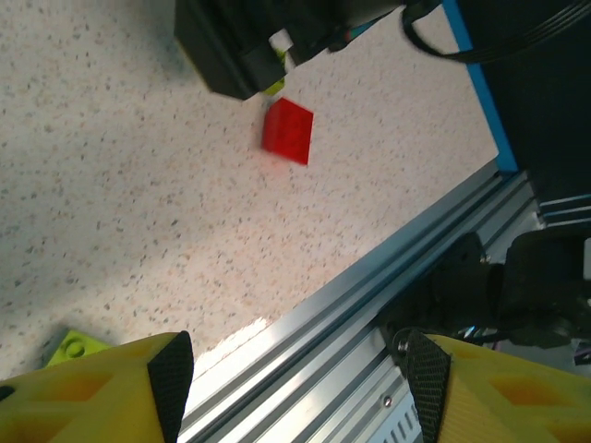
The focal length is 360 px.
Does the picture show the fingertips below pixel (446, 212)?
Yes.
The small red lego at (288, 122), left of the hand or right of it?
Left.
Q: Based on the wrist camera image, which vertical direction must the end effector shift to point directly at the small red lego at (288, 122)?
Up.
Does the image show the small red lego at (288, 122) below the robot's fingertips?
No.
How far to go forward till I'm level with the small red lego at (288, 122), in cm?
Approx. 21.6 cm.
